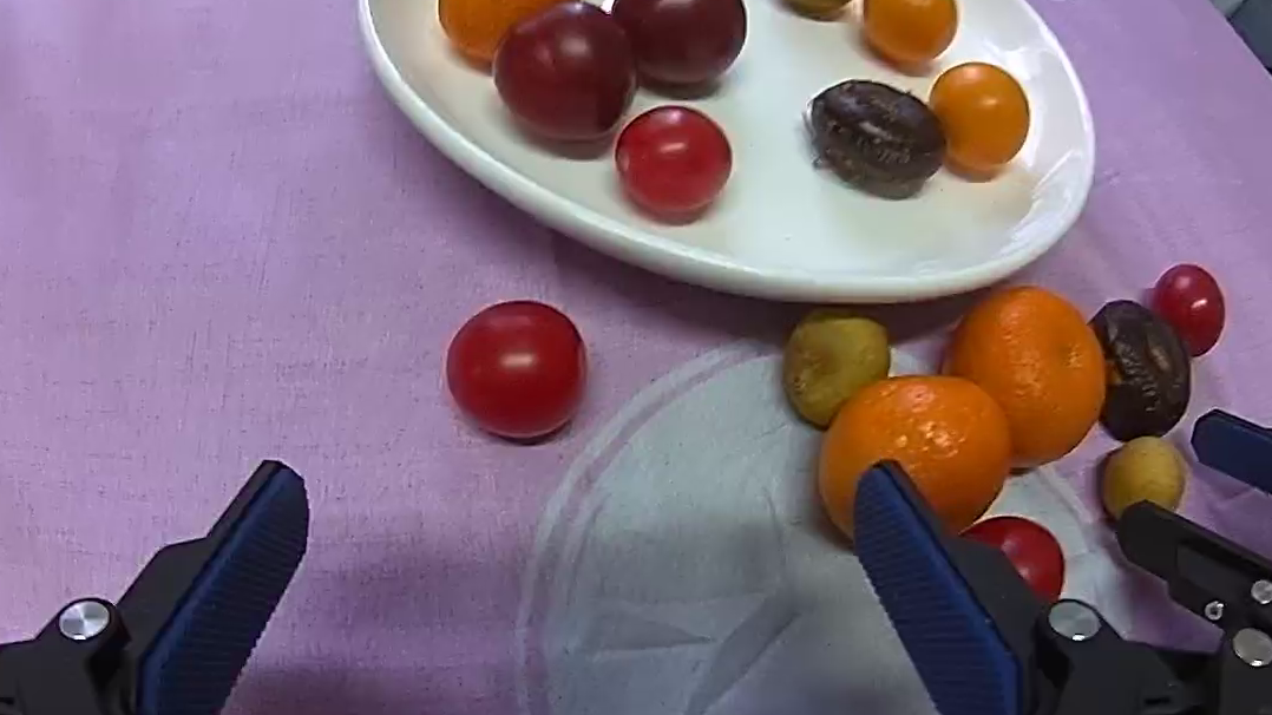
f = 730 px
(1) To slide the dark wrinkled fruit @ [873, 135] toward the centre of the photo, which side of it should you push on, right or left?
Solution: right
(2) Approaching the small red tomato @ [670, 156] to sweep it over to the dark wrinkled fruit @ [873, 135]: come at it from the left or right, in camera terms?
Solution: left
